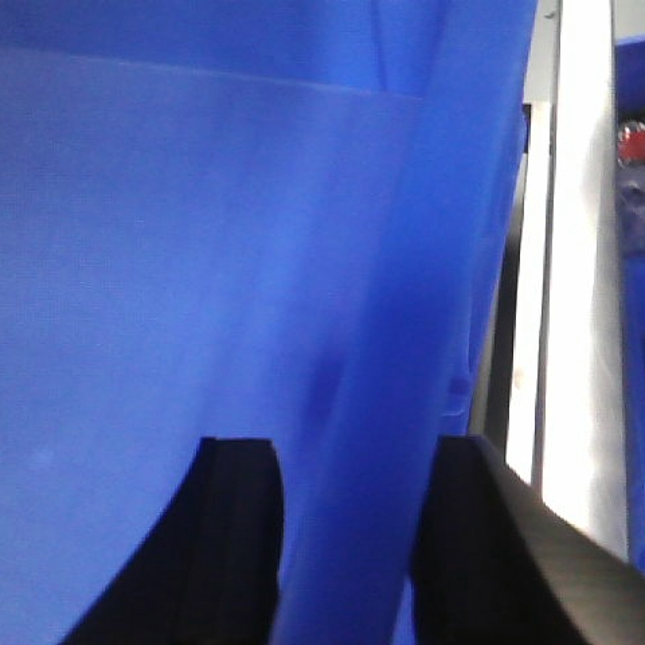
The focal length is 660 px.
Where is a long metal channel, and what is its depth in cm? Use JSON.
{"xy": [582, 402], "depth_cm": 31.2}
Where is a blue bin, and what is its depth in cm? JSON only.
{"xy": [218, 218], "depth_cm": 30.1}
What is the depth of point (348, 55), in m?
0.291
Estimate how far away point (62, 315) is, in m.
0.290
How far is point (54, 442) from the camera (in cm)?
27.0
